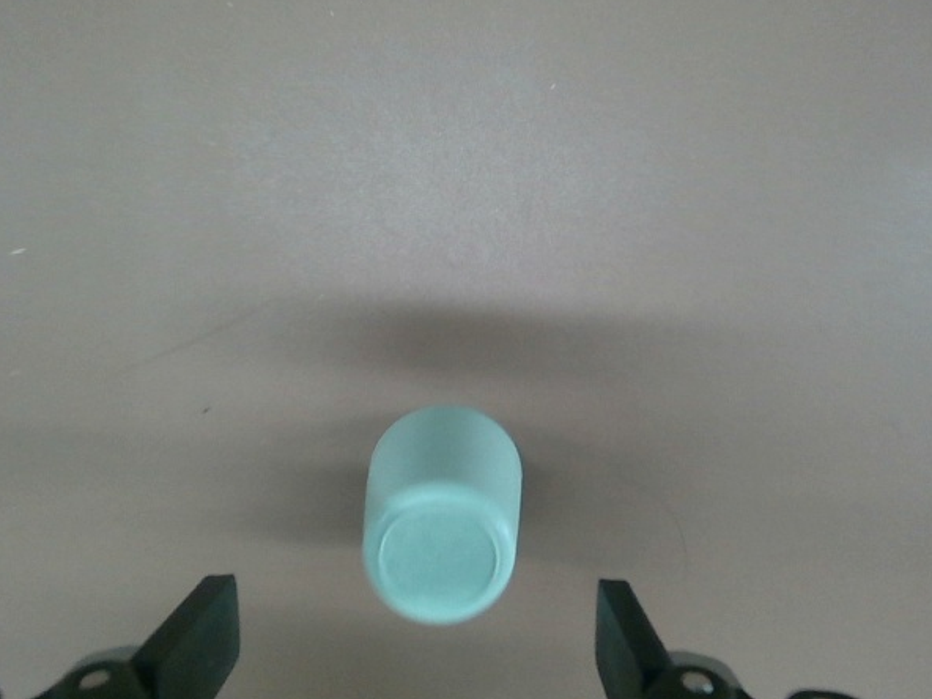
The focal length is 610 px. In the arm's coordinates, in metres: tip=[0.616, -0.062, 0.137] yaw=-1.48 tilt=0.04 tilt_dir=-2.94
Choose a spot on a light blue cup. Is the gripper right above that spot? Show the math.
Light blue cup: pixel (444, 488)
Where the gripper would land: (430, 520)
Offset right in the image ~ 0.005 m
Offset up in the image ~ 0.009 m
Image right, in the arm's axes = (cos(yaw), sin(yaw)) = (cos(-1.48), sin(-1.48)) = (0.091, -0.996)
Image up, in the arm's axes = (-sin(yaw), cos(yaw)) = (0.996, 0.091)
Move = offset right * image right + offset up * image up = 0.005 * (0.091, -0.996) + 0.009 * (0.996, 0.091) = (0.009, -0.004) m
Goal = tip + move = (0.616, -0.062) + (0.009, -0.004) = (0.625, -0.066) m
Distance to move = sqrt(0.009**2 + (-0.004)**2) = 0.010 m
Lined up (within 0.02 m)? 0.010 < 0.02, so yes
